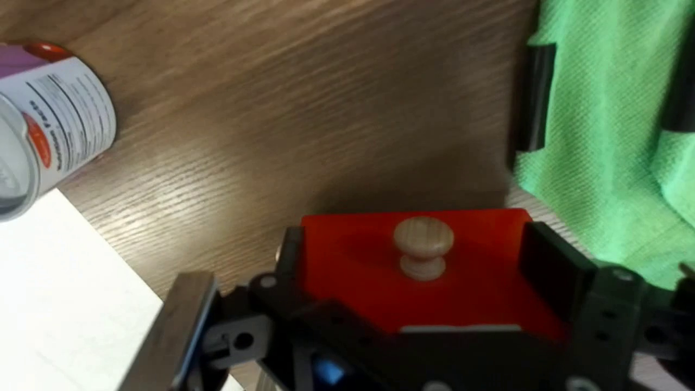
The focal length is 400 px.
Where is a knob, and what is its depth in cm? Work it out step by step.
Position in the image: (423, 237)
Endpoints: (423, 216), (423, 281)
Size in the image = 281 − 216 = 65 px
Real size ≈ 2.7 cm
Depth = focal length × real size ÷ size in the image = 400 × 2.7 ÷ 65 = 16.6 cm
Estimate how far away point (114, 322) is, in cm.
130.6
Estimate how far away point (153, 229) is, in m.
0.25
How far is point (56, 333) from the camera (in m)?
1.35
